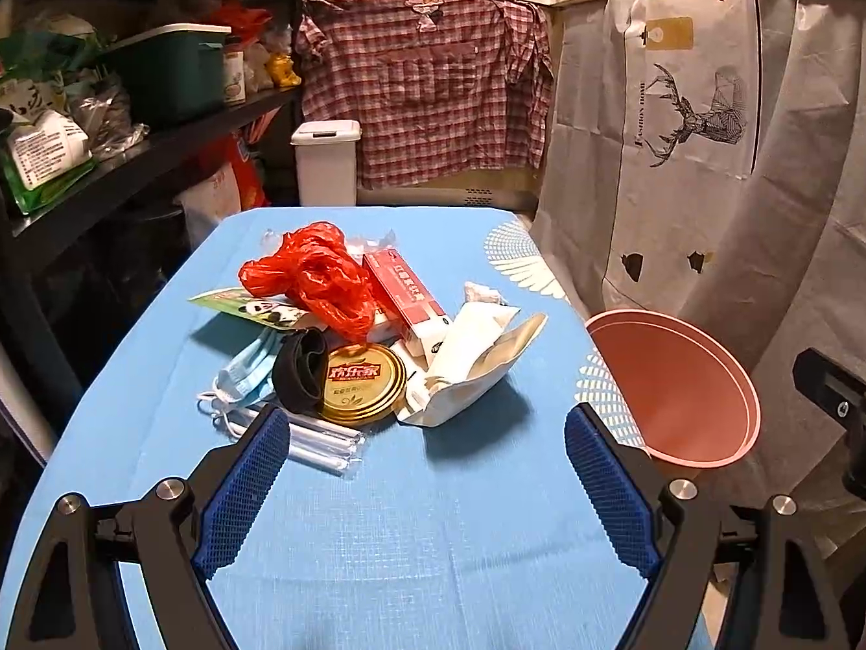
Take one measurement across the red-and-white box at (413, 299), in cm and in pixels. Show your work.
True size ≈ 3.8 cm
Endpoints: (389, 314), (427, 291)
Size in pixels = √((427 − 389)² + (314 − 291)²) = 44 px
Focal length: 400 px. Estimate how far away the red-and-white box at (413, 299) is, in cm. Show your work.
Depth = focal length × true size ÷ size in pixels = 400 × 3.8 ÷ 44 = 34.5 cm
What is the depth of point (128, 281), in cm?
49.3
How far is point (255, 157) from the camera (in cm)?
113.1
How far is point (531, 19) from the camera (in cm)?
102.0
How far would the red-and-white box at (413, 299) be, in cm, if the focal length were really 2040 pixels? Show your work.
Depth = focal length × true size ÷ size in pixels = 2040 × 3.8 ÷ 44 = 176.2 cm
